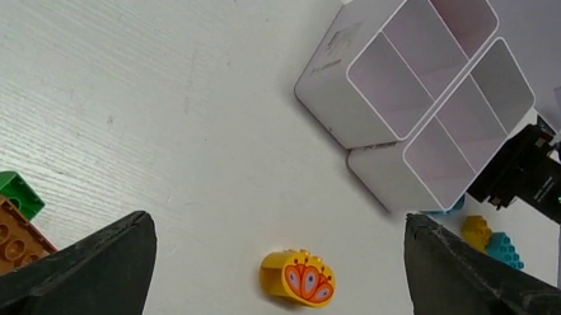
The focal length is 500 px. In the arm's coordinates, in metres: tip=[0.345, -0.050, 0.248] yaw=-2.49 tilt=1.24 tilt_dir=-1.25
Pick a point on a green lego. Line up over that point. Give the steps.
Green lego: at (6, 183)
Where the gripper would land: (37, 252)
Error right in the picture ≈ -0.031 m
Error up in the picture ≈ 0.036 m
Picture right, in the arm's axes = (cos(yaw), sin(yaw)) = (cos(-2.49), sin(-2.49)) = (-0.795, -0.606)
Picture up, in the arm's axes = (-sin(yaw), cos(yaw)) = (0.606, -0.795)
Move = error right · picture right + error up · picture up = -0.031 · (-0.795, -0.606) + 0.036 · (0.606, -0.795) = (0.046, -0.010) m
New position = tip + move = (0.345, -0.050) + (0.046, -0.010) = (0.391, -0.060) m
Distance to move = √(0.046² + (-0.010)²) = 0.047 m
Lined up to begin with (within 0.02 m)? 0.047 ≥ 0.02, so no
